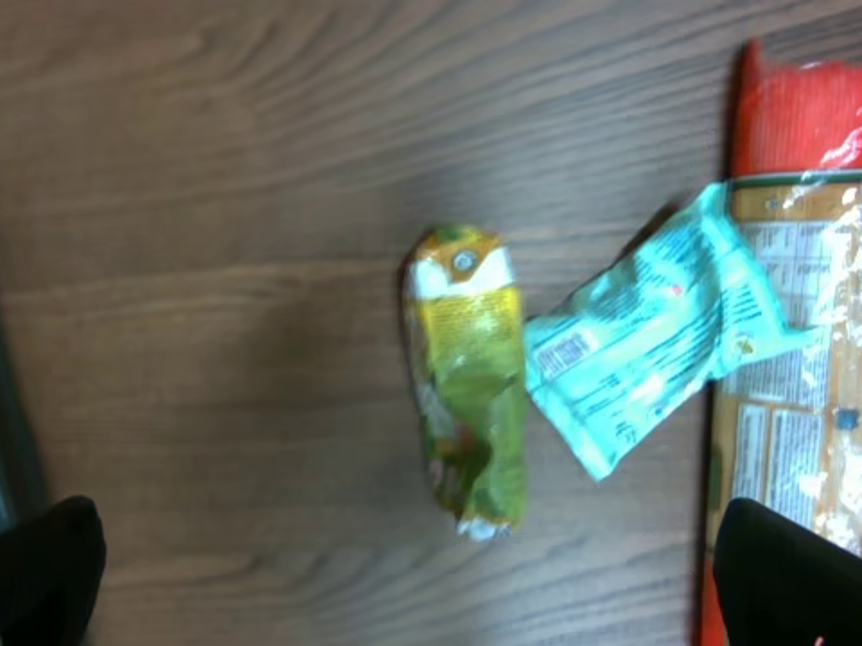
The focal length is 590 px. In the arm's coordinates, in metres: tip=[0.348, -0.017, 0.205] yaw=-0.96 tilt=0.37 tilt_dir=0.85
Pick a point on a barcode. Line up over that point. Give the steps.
Barcode: pixel (566, 352)
Spot straight below the gripper: (432, 368)
Error right in the picture ≈ 0.063 m
Error up in the picture ≈ 0.004 m
Picture right, in the arm's axes = (cos(yaw), sin(yaw)) = (cos(-0.96), sin(-0.96)) = (0.574, -0.819)
Picture up, in the arm's axes = (-sin(yaw), cos(yaw)) = (0.819, 0.574)
Move = error right × picture right + error up × picture up = 0.063 × (0.574, -0.819) + 0.004 × (0.819, 0.574) = (0.039, -0.049) m
Goal = tip + move = (0.348, -0.017) + (0.039, -0.049) = (0.387, -0.066) m
Distance to move = √(0.039² + (-0.049)²) = 0.063 m
Lined up before the move (within 0.02 m)? 0.063 ≥ 0.02, so no
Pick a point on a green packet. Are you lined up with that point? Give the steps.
Green packet: pixel (462, 295)
Spot straight below the gripper: (432, 368)
Error right in the picture ≈ 0.012 m
Error up in the picture ≈ 0.032 m
Picture right, in the arm's axes = (cos(yaw), sin(yaw)) = (cos(-0.96), sin(-0.96)) = (0.574, -0.819)
Picture up, in the arm's axes = (-sin(yaw), cos(yaw)) = (0.819, 0.574)
Move = error right × picture right + error up × picture up = 0.012 × (0.574, -0.819) + 0.032 × (0.819, 0.574) = (0.033, 0.009) m
Goal = tip + move = (0.348, -0.017) + (0.033, 0.009) = (0.381, -0.008) m
Distance to move = √(0.033² + 0.009²) = 0.034 m
Lined up (within 0.02 m)? 0.034 ≥ 0.02, so no
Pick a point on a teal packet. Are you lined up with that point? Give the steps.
Teal packet: pixel (674, 320)
Spot straight below the gripper: (432, 368)
Error right in the picture ≈ 0.108 m
Error up in the picture ≈ 0.021 m
Picture right, in the arm's axes = (cos(yaw), sin(yaw)) = (cos(-0.96), sin(-0.96)) = (0.574, -0.819)
Picture up, in the arm's axes = (-sin(yaw), cos(yaw)) = (0.819, 0.574)
Move = error right × picture right + error up × picture up = 0.108 × (0.574, -0.819) + 0.021 × (0.819, 0.574) = (0.079, -0.076) m
Goal = tip + move = (0.348, -0.017) + (0.079, -0.076) = (0.427, -0.093) m
Distance to move = √(0.079² + (-0.076)²) = 0.110 m
Lined up (within 0.02 m)? 0.110 ≥ 0.02, so no
